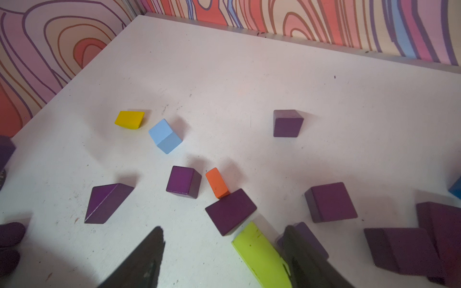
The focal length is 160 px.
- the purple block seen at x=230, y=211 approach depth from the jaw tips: 5.9 cm.
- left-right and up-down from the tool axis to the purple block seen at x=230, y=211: 0.7 cm to the right; 4.7 cm down.
